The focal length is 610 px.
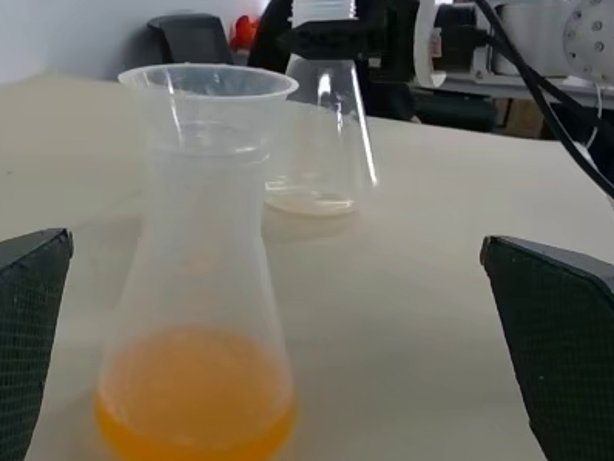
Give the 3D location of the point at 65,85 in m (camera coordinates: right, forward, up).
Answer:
(-0.369, 0.887, 0.223)

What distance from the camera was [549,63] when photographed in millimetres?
388

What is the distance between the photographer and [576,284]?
0.264ft

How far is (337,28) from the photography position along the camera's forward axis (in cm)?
40.7

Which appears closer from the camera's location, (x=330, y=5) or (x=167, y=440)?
(x=167, y=440)

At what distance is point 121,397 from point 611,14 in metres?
0.340

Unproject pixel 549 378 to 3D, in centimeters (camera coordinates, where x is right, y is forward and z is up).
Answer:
(3.2, 8.5, -2.0)

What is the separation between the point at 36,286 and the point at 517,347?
0.071m

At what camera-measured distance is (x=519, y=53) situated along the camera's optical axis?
1.274 ft

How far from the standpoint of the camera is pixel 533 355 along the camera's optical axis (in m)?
0.090

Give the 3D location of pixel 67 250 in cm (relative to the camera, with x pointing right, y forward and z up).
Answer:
(-4.0, 9.8, -0.3)

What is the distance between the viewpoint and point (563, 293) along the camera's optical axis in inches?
3.26

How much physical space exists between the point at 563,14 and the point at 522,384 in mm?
343

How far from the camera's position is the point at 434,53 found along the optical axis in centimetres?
39.3

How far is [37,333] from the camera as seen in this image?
8.0 cm

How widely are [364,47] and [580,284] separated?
1.166ft

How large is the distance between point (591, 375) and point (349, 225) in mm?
413

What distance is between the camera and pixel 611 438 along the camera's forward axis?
7.3cm

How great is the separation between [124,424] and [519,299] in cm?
19.3
